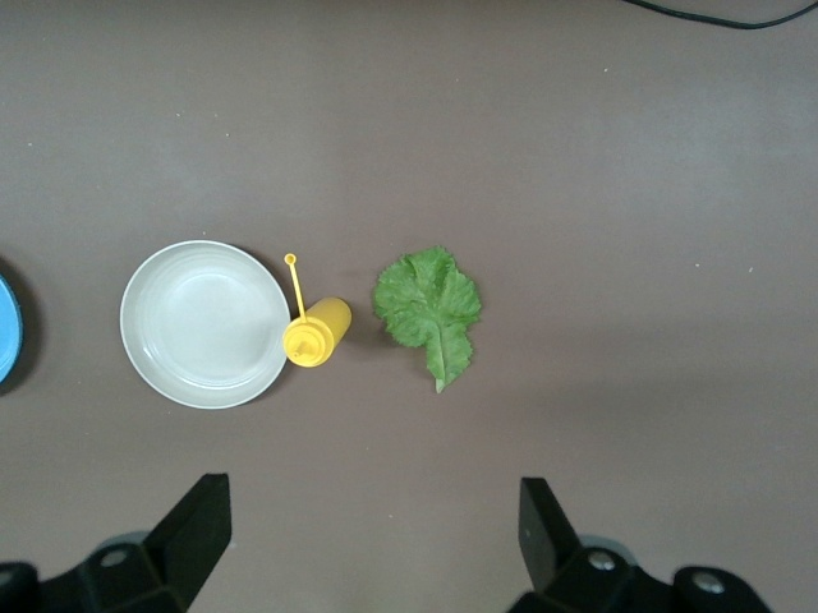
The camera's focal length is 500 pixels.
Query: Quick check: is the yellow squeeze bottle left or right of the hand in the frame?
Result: Left.
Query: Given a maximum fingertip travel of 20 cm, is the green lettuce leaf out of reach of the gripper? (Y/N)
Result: Y.
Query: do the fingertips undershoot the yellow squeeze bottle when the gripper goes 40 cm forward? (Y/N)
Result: N.
